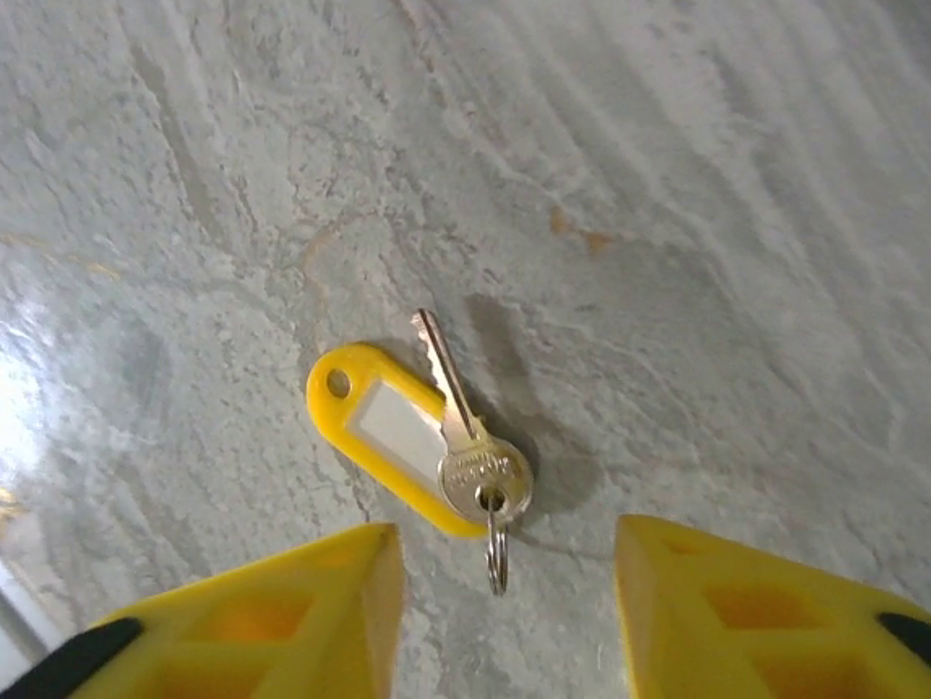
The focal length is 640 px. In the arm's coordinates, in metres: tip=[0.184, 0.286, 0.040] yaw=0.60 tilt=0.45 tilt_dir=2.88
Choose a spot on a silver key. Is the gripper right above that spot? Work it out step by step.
Silver key: at (487, 479)
Spot straight below the gripper: (549, 485)
Offset right in the picture ≈ -0.011 m
Offset up in the picture ≈ 0.002 m
Picture right, in the arm's axes = (cos(yaw), sin(yaw)) = (cos(0.60), sin(0.60)) = (0.825, 0.565)
Picture up, in the arm's axes = (-sin(yaw), cos(yaw)) = (-0.565, 0.825)
Move = offset right × picture right + offset up × picture up = -0.011 × (0.825, 0.565) + 0.002 × (-0.565, 0.825) = (-0.010, -0.005) m
Target = tip + move = (0.184, 0.286) + (-0.010, -0.005) = (0.174, 0.281) m
Distance to move = √((-0.010)² + (-0.005)²) = 0.011 m
Lined up (within 0.02 m)? 0.011 < 0.02, so yes
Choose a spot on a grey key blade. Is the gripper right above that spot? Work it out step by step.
Grey key blade: at (458, 422)
Spot straight below the gripper: (549, 485)
Offset right in the picture ≈ -0.016 m
Offset up in the picture ≈ 0.012 m
Picture right, in the arm's axes = (cos(yaw), sin(yaw)) = (cos(0.60), sin(0.60)) = (0.825, 0.565)
Picture up, in the arm's axes = (-sin(yaw), cos(yaw)) = (-0.565, 0.825)
Move = offset right × picture right + offset up × picture up = -0.016 × (0.825, 0.565) + 0.012 × (-0.565, 0.825) = (-0.020, 0.001) m
Target = tip + move = (0.184, 0.286) + (-0.020, 0.001) = (0.164, 0.287) m
Distance to move = √((-0.020)² + 0.001²) = 0.02002 m
Lined up (within 0.02 m)? 0.02002 ≥ 0.02, so no
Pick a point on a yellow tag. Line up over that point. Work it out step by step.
Yellow tag: at (372, 407)
Spot straight below the gripper: (549, 485)
Offset right in the picture ≈ -0.035 m
Offset up in the picture ≈ 0.013 m
Picture right, in the arm's axes = (cos(yaw), sin(yaw)) = (cos(0.60), sin(0.60)) = (0.825, 0.565)
Picture up, in the arm's axes = (-sin(yaw), cos(yaw)) = (-0.565, 0.825)
Move = offset right × picture right + offset up × picture up = -0.035 × (0.825, 0.565) + 0.013 × (-0.565, 0.825) = (-0.036, -0.009) m
Target = tip + move = (0.184, 0.286) + (-0.036, -0.009) = (0.148, 0.277) m
Distance to move = √((-0.036)² + (-0.009)²) = 0.037 m
Lined up before moving (within 0.02 m)? 0.037 ≥ 0.02, so no
